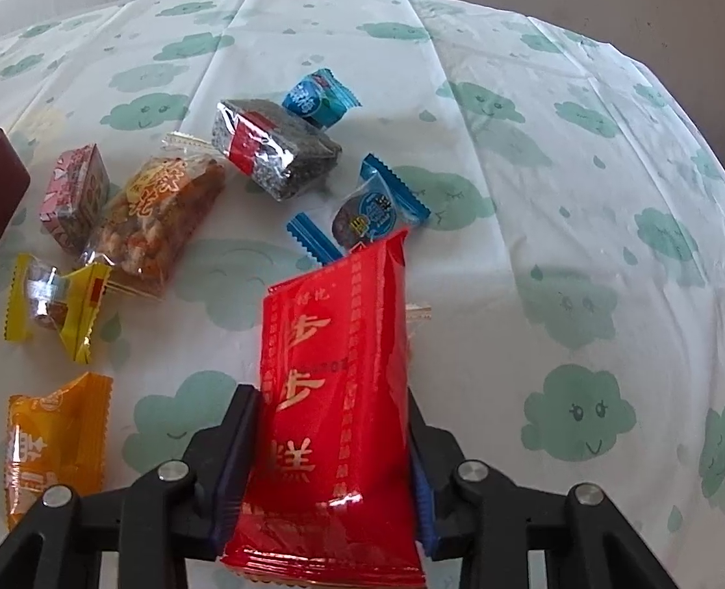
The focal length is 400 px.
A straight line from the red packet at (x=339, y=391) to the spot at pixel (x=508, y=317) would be 0.11 metres long.
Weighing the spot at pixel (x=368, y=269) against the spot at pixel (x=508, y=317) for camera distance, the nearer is the spot at pixel (x=368, y=269).
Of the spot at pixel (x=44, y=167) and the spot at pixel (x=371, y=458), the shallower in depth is the spot at pixel (x=371, y=458).
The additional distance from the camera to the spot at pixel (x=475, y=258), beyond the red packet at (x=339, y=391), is 0.09 metres.
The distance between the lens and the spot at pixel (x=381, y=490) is 0.08 metres.
